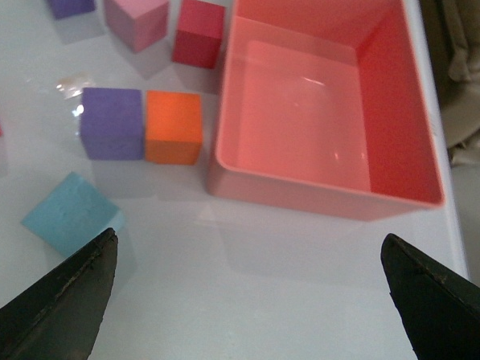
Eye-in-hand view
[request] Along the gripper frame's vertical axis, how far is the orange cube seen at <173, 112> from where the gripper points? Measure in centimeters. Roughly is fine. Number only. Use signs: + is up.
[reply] -5
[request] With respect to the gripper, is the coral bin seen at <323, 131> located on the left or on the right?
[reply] right
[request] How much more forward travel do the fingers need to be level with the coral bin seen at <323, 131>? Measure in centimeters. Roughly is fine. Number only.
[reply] 35
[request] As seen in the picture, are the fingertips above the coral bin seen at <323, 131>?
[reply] no
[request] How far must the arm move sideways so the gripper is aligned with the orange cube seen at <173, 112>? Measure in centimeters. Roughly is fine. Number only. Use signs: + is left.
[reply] 6
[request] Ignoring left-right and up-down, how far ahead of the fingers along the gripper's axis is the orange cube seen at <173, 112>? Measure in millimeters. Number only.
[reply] 252
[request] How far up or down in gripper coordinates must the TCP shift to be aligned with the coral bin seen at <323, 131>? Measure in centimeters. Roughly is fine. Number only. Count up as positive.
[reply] -11
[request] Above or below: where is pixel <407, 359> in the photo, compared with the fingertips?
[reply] below
